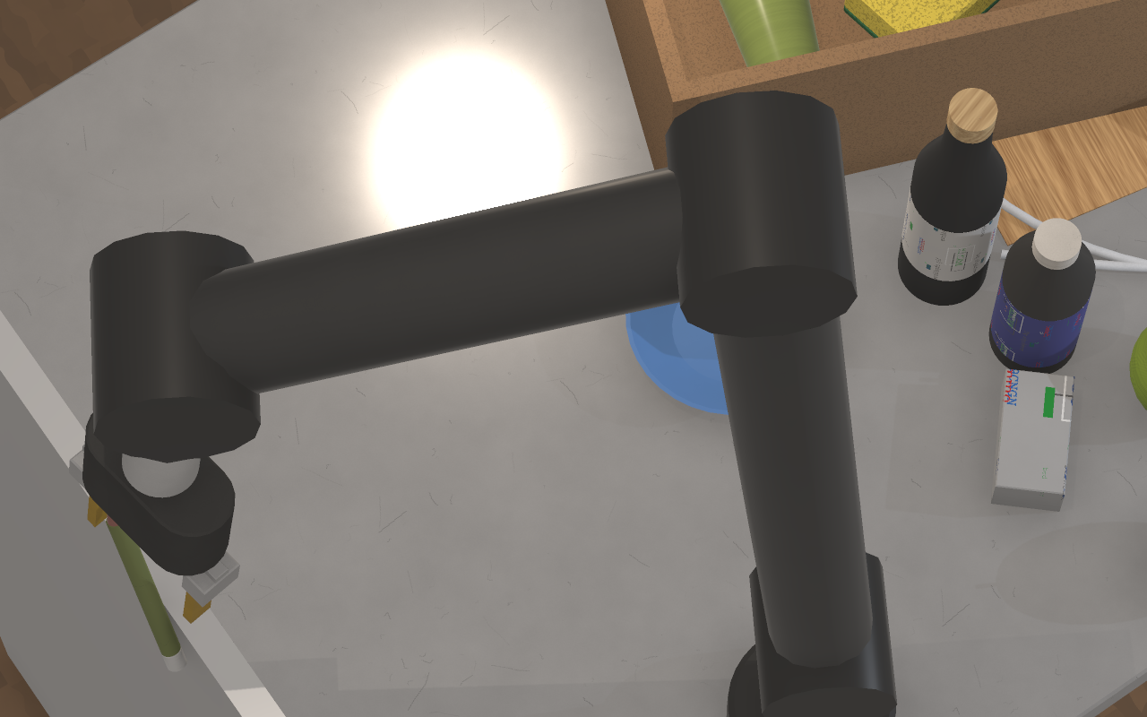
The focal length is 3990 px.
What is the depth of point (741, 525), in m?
2.597
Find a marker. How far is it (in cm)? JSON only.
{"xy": [148, 598], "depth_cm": 223.2}
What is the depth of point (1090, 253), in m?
2.667
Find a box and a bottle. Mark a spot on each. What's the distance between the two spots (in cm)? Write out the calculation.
Box: pixel (1032, 440), depth ≈ 258.5 cm
Bottle: pixel (1042, 298), depth ≈ 253.5 cm
Offset across the image ≈ 9.1 cm
Depth offset = 258.5 − 253.5 = 5.0 cm
Straight-line distance = √(offset across the image² + depth offset²) = √(9.1² + 5.0²) = 10.4 cm
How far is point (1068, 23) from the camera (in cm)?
256.7
